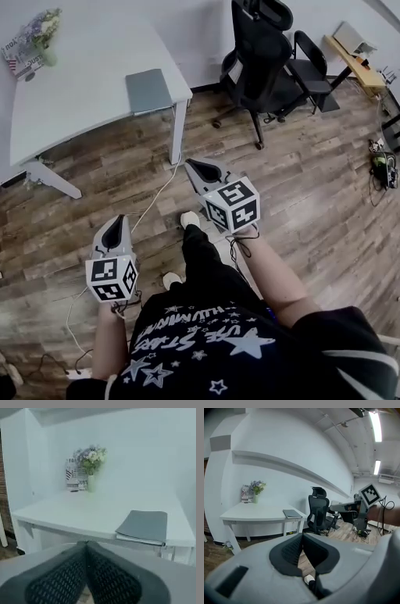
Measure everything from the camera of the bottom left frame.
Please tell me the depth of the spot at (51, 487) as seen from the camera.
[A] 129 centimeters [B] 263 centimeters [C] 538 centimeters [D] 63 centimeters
A
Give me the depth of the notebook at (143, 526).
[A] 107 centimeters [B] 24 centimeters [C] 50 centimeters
C
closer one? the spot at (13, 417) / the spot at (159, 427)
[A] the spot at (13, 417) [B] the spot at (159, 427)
B
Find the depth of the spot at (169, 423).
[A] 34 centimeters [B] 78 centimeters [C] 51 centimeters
B
